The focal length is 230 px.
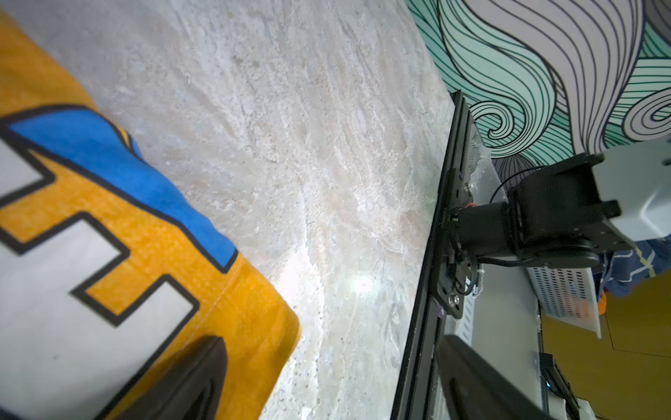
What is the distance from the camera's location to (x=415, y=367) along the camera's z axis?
0.740 ft

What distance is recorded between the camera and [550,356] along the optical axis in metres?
0.515

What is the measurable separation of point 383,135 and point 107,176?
0.236 metres

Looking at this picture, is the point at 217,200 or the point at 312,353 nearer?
the point at 217,200

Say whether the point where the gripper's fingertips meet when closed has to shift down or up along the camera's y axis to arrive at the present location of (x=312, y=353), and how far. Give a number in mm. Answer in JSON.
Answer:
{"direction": "down", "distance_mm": 38}

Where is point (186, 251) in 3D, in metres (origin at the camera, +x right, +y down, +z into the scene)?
(-0.056, 0.014, 0.090)

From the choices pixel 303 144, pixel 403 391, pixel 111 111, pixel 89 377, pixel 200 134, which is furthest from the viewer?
pixel 403 391

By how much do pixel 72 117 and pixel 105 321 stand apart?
63mm

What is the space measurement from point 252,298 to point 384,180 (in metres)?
0.178

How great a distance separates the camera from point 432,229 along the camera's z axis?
0.979 feet

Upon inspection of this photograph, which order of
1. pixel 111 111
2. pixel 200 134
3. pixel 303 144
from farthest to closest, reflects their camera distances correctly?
1. pixel 303 144
2. pixel 200 134
3. pixel 111 111

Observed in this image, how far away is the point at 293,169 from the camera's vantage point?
17.2cm

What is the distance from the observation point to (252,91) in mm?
161

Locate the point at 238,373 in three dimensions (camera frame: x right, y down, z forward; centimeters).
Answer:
(-4.0, 6.6, 10.1)

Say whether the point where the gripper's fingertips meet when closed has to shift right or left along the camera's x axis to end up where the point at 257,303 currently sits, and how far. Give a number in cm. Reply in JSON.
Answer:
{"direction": "left", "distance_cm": 3.6}

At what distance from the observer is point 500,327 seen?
395 mm

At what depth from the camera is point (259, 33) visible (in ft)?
0.570

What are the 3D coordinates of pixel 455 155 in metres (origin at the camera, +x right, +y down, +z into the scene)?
(0.203, -0.086, 0.386)

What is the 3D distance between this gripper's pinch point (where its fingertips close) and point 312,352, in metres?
0.072

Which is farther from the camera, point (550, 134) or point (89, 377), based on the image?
point (550, 134)

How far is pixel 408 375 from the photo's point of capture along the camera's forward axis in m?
0.215

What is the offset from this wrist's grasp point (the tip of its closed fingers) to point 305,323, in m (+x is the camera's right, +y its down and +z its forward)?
(-0.018, 0.019, 0.061)

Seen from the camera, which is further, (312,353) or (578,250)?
(578,250)

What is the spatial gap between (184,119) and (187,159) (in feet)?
0.071

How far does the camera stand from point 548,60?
0.384 meters

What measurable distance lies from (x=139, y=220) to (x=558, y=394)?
0.847m

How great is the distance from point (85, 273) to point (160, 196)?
0.033 metres
